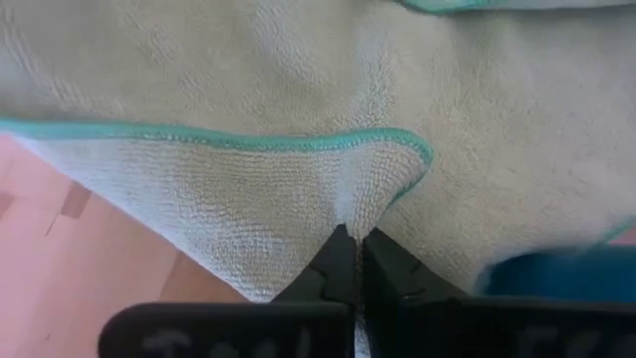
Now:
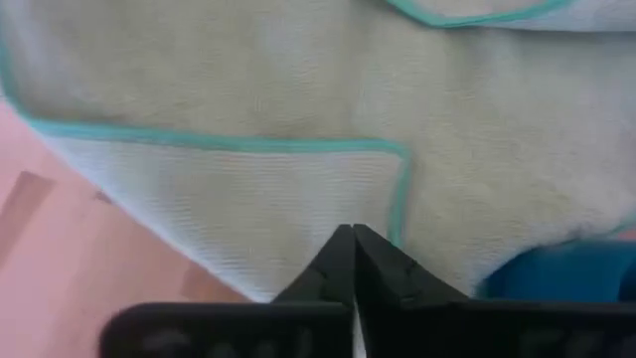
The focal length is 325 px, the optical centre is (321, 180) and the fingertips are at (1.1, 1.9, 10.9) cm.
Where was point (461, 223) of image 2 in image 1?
[467, 222]
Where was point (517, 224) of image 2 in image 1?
[525, 221]
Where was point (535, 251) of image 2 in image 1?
[545, 252]
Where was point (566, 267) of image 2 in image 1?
[582, 270]
